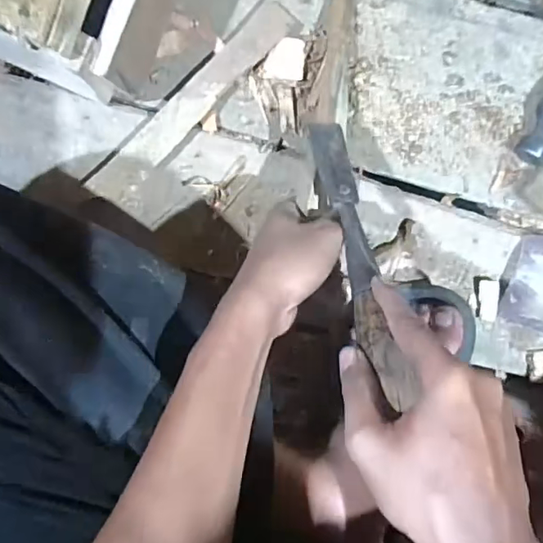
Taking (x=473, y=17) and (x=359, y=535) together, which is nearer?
(x=359, y=535)

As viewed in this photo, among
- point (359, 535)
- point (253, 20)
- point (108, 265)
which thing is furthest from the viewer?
point (253, 20)

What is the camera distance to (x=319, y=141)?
418 millimetres

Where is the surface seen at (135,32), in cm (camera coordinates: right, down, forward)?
(-11.6, -20.3, 43.6)

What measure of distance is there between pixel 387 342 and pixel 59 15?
12.17 inches

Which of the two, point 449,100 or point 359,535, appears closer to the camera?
point 359,535

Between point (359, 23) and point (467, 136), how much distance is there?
5.82 inches

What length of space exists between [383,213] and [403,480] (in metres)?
0.274

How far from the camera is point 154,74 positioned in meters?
0.469

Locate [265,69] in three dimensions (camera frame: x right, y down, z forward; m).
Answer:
(-0.006, -0.183, 0.470)

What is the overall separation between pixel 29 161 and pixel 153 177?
0.373ft

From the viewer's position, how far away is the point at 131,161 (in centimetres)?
46.8

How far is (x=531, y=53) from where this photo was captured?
0.496m

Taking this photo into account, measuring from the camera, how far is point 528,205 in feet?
1.650

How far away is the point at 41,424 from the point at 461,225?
1.328 ft

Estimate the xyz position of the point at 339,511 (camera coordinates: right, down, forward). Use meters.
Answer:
(0.050, 0.177, 0.392)

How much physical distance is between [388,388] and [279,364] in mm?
196

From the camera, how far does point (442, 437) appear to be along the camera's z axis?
0.283 meters

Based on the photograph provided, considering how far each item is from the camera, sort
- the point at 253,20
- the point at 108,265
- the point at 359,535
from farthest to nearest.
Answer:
the point at 253,20 > the point at 359,535 > the point at 108,265

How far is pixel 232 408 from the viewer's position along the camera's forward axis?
1.073ft

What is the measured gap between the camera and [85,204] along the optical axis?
46.9 centimetres

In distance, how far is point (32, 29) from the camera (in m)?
0.344

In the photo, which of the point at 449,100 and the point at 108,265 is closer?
the point at 108,265
